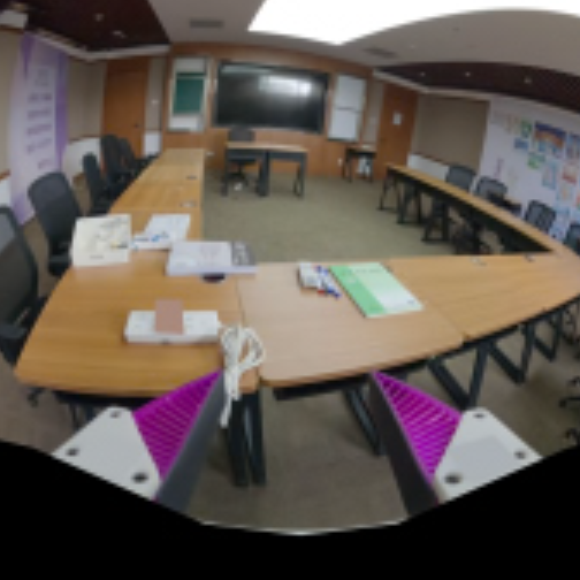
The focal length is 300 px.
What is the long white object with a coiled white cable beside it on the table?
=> It looks like a power strip with its cord.
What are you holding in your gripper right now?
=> Nothing, the gripper is empty.
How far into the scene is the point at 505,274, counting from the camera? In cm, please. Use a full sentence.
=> Seen from the camera, the point at 505,274 lies at a depth of 119.2 centimeters.
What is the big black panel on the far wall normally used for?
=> It is normally used for showing presentations or videos to people in the room.
